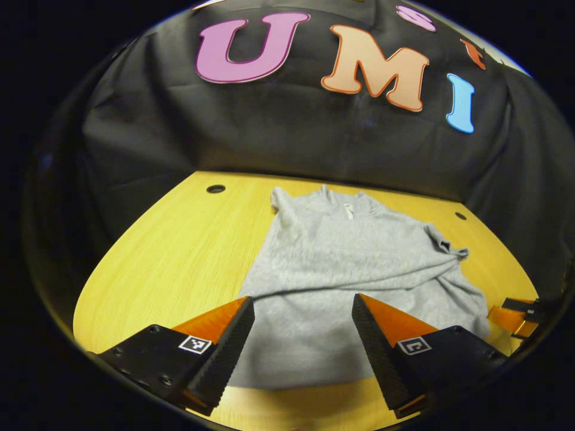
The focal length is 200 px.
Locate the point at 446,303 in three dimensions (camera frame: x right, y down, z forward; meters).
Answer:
(0.236, 0.152, 0.184)

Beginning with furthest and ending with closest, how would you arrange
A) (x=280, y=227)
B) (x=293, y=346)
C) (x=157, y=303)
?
(x=280, y=227) > (x=157, y=303) > (x=293, y=346)

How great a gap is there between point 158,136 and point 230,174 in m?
0.290

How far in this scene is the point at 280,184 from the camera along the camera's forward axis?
53.8 cm

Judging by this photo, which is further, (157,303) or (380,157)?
(380,157)

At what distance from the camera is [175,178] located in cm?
54.7

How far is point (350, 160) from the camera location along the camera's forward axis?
0.518m

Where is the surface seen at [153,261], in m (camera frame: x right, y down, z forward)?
(-0.218, 0.082, 0.246)

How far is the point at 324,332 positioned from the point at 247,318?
0.112m

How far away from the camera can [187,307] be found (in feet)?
0.629

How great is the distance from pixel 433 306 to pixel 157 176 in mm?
770

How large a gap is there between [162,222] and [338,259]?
0.346 meters

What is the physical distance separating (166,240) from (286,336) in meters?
0.265

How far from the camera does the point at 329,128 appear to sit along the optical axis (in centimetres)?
46.3

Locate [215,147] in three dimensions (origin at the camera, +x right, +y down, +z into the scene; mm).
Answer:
(-220, -230, 515)

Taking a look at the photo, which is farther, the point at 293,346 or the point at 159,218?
the point at 159,218

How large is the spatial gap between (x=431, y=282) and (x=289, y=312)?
0.230m

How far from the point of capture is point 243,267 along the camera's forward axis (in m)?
0.261

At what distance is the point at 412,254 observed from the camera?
262 millimetres

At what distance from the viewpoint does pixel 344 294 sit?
222 mm

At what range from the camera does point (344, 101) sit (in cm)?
40.7

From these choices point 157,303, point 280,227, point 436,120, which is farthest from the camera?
point 436,120
